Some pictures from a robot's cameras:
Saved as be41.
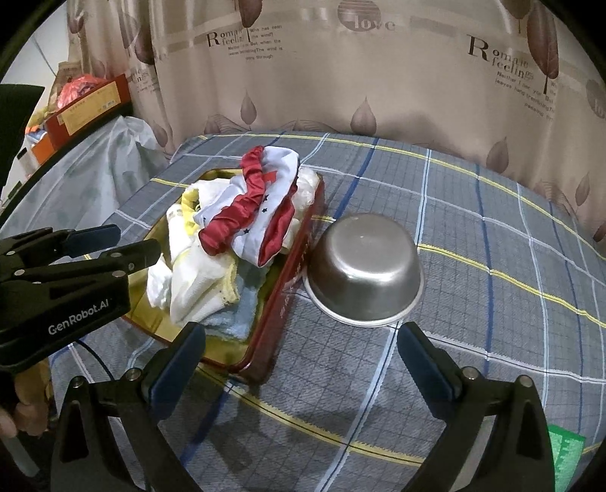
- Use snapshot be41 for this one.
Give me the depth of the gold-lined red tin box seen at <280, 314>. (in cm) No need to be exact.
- It's 18 cm away.
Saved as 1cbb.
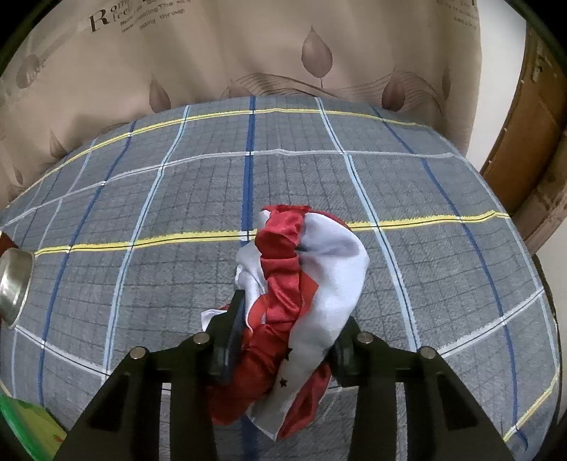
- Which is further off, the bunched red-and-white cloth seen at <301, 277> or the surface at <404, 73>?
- The more distant is the surface at <404, 73>.
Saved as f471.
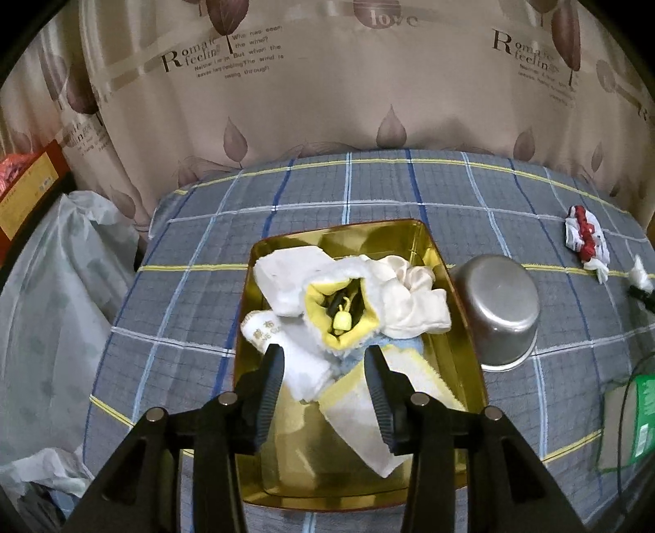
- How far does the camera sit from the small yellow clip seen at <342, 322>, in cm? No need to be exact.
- About 16 cm.
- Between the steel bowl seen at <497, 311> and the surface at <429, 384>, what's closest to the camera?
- I'd say the surface at <429, 384>.
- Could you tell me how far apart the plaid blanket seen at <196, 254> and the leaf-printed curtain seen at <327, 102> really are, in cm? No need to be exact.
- Roughly 31 cm in a straight line.
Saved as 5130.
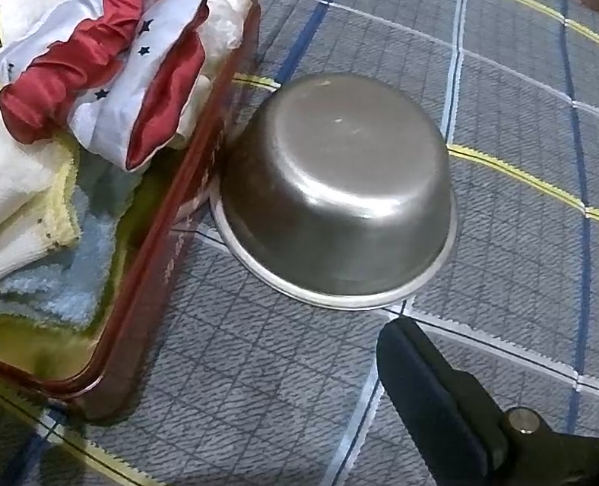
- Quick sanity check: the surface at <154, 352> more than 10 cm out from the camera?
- yes
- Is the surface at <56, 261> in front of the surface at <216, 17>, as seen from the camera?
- yes
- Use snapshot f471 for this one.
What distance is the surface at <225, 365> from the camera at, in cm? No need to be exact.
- It's roughly 22 cm from the lens.
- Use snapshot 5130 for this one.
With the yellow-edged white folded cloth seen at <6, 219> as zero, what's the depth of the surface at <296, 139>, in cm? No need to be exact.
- 6 cm more distance.
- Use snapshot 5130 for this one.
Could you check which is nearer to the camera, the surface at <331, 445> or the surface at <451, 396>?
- That's the surface at <451, 396>.
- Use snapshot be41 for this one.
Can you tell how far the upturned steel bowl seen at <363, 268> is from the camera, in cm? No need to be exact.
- Its depth is about 19 cm.
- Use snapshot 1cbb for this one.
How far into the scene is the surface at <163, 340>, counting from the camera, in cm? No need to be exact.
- Close to 11 cm.
